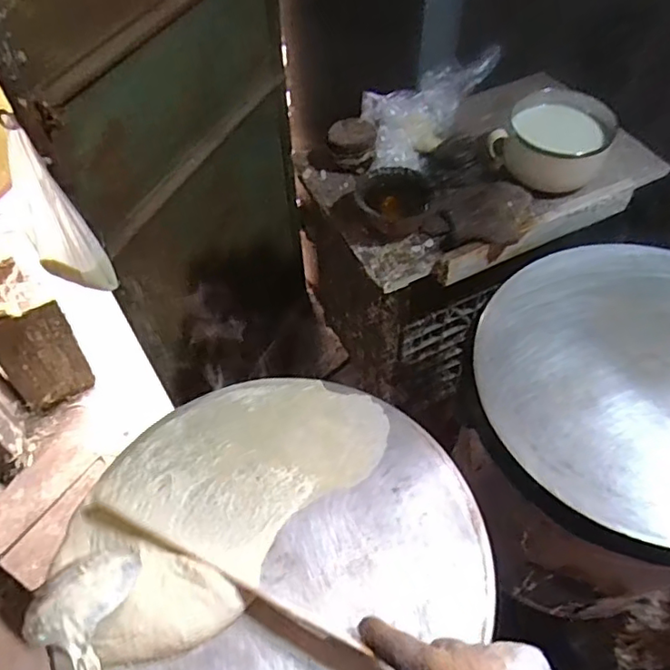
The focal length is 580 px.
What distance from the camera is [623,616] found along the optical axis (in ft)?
3.07

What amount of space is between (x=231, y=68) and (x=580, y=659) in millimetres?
1349

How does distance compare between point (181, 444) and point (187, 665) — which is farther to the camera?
point (181, 444)

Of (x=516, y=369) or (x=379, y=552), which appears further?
(x=516, y=369)

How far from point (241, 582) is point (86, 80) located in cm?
75.5

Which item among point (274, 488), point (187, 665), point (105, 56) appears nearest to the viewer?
point (187, 665)

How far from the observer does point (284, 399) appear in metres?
0.64

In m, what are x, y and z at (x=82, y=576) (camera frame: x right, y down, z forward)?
(-0.207, 0.197, 0.472)

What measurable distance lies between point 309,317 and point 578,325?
121.1cm

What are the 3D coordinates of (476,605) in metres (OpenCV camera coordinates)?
(0.125, 0.240, 0.512)

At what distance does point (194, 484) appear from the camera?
58.2 cm

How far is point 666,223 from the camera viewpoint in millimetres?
1116

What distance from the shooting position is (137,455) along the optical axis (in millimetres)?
613

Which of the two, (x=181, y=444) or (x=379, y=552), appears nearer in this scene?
(x=379, y=552)

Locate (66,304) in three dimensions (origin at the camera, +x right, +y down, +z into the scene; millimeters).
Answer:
(-784, -89, 1688)

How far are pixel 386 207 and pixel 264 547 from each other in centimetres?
51.2

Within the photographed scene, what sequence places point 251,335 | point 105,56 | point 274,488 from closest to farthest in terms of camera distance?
1. point 274,488
2. point 105,56
3. point 251,335

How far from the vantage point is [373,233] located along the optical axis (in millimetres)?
830

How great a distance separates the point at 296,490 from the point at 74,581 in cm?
20.5

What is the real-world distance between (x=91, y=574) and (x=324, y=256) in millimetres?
786

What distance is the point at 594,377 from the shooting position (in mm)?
662

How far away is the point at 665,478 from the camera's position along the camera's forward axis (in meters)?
0.59

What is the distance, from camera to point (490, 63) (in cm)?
89.7
